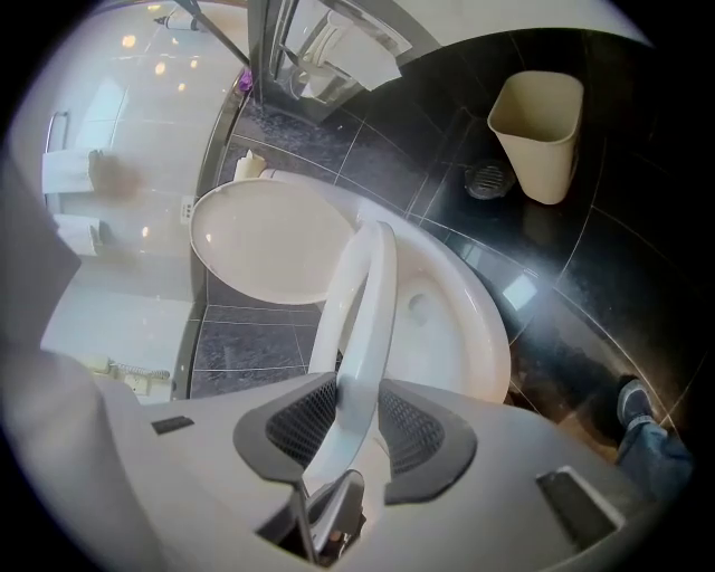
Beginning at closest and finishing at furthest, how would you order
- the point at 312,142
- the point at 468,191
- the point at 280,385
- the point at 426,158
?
the point at 280,385 → the point at 312,142 → the point at 468,191 → the point at 426,158

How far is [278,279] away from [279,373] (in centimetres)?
35.7

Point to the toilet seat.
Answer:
[362,324]

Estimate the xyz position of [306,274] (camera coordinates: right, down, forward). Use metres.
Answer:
(-0.156, -0.053, 0.492)

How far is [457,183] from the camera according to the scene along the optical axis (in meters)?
0.594

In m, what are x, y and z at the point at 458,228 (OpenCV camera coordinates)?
(0.397, -0.253, 0.592)

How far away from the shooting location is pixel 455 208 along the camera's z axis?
1.983ft

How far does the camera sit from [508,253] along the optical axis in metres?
0.442

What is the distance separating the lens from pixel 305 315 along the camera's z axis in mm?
902

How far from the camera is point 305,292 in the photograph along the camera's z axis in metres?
0.523

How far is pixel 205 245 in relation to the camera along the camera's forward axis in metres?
0.364

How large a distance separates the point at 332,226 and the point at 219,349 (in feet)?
1.964

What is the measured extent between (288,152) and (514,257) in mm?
826

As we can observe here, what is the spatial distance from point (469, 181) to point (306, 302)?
2.605 ft

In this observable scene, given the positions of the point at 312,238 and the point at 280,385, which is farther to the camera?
the point at 312,238

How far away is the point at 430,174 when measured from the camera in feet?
2.288

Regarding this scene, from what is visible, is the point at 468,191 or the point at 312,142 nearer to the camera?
the point at 312,142

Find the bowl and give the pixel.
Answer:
(458, 331)

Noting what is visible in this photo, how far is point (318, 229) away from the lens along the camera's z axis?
0.427 m
